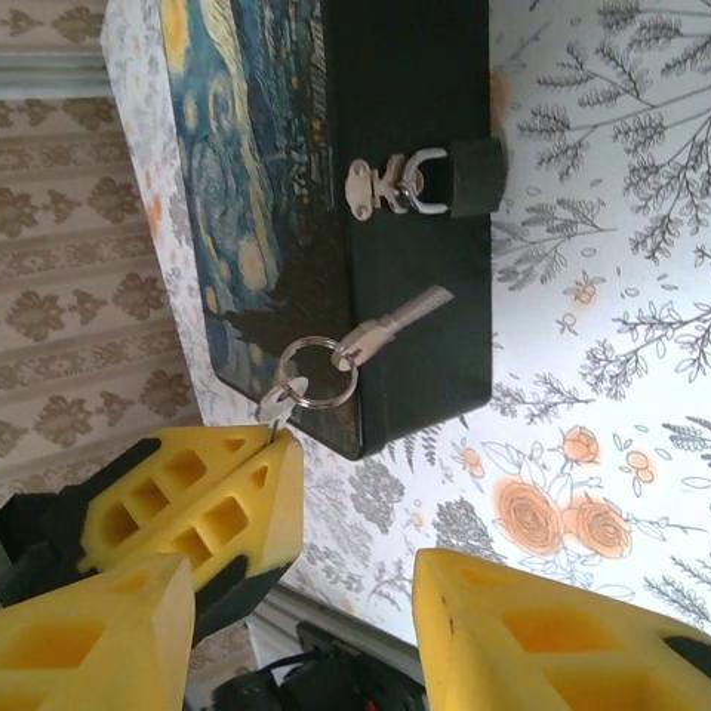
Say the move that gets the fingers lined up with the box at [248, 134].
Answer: left: 2.3 centimeters and up: 5.0 centimeters
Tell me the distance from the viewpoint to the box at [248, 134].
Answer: 27.9 centimeters
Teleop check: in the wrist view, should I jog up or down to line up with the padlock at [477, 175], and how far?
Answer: up: 3.7 centimeters
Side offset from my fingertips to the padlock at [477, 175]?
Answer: right: 7.8 centimeters
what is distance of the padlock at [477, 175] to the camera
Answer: 24.6 centimeters
